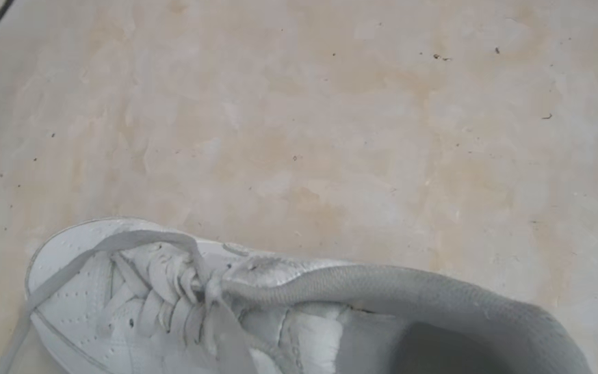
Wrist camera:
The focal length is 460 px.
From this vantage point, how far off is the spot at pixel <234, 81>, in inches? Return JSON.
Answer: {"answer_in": 13.1}
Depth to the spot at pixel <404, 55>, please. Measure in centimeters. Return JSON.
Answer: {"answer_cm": 31.7}
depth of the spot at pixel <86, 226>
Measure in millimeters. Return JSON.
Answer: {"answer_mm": 249}
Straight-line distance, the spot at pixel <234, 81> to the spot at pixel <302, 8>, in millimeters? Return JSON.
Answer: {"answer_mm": 77}
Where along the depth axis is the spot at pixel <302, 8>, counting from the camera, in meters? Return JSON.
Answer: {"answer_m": 0.346}
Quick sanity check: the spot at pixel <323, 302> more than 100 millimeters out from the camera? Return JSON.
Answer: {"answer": true}
